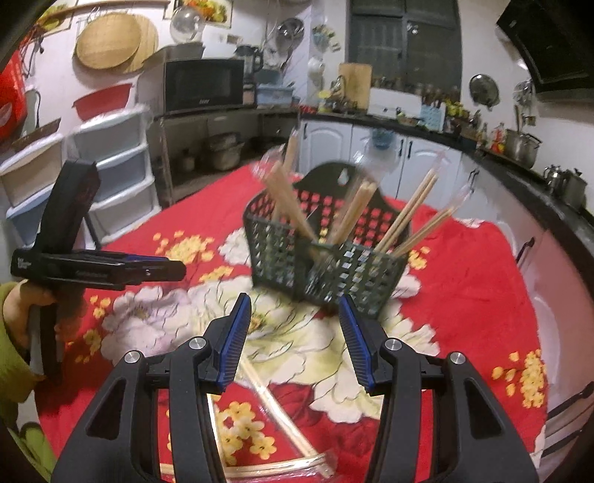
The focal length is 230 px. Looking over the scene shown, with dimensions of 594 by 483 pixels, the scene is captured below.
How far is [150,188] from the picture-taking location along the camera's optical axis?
86.7cm

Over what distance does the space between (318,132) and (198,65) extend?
1.10 metres

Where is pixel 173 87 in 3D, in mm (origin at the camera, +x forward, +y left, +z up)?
(704, 520, 668)

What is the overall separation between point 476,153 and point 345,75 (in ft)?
4.82

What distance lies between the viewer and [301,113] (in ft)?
5.20

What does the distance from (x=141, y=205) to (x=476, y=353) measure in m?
1.18

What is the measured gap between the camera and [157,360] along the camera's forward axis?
0.07m

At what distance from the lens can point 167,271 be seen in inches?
7.85

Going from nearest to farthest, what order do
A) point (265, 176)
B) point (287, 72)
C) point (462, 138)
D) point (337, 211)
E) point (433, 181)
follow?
point (265, 176) → point (433, 181) → point (337, 211) → point (462, 138) → point (287, 72)

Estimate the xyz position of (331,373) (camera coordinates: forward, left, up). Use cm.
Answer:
(20.0, -3.7, -13.0)

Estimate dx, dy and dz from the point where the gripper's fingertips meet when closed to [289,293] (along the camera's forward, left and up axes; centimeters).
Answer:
(15.8, 0.9, -2.7)

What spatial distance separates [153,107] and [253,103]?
612 millimetres

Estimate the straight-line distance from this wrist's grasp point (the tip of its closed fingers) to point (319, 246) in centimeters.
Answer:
10.6

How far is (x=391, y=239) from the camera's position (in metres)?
0.23

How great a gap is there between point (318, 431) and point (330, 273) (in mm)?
163

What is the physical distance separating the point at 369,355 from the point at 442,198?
5.597 ft

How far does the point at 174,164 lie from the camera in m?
1.18

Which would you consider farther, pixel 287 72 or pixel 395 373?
pixel 287 72

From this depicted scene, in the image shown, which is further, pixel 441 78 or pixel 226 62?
pixel 441 78

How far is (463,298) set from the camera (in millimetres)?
266

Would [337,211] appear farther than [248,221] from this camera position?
Yes

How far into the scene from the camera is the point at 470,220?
0.50 m

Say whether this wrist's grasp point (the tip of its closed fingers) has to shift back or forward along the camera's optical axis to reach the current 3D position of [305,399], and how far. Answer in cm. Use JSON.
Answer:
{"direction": "forward", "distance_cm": 4.8}

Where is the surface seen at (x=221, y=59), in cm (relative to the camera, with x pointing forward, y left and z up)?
(75.2, 33.9, 84.6)

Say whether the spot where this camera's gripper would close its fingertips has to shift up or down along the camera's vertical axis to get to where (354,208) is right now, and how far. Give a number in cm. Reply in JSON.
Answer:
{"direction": "up", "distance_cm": 6.4}

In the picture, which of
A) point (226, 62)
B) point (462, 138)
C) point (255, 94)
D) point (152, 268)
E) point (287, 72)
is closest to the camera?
point (152, 268)

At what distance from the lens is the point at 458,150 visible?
1154mm
